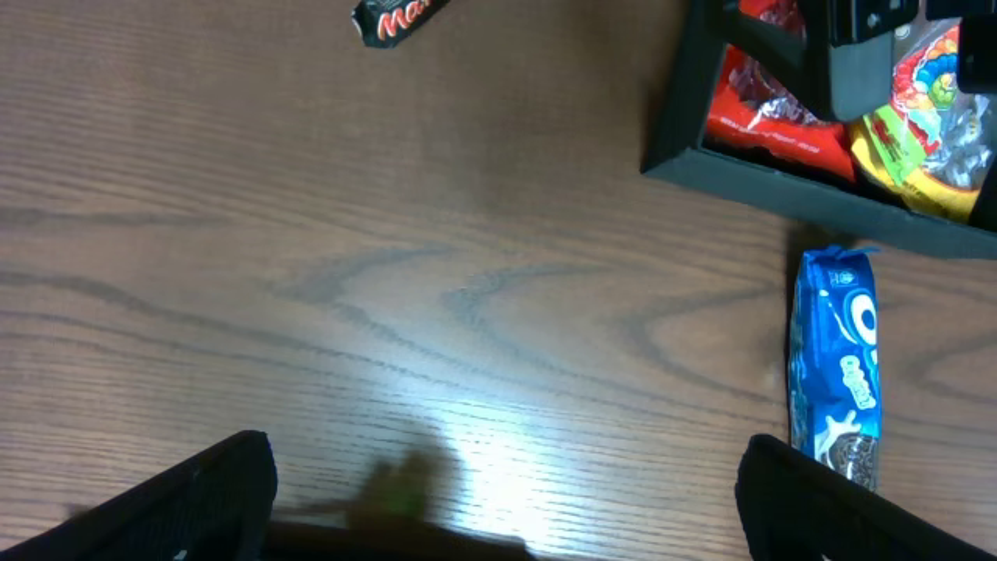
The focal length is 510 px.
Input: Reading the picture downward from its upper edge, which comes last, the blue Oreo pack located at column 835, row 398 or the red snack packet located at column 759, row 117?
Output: the blue Oreo pack
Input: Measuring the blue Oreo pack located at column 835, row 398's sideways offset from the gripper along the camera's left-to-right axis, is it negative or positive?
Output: positive
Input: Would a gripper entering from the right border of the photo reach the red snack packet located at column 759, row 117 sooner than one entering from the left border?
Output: yes
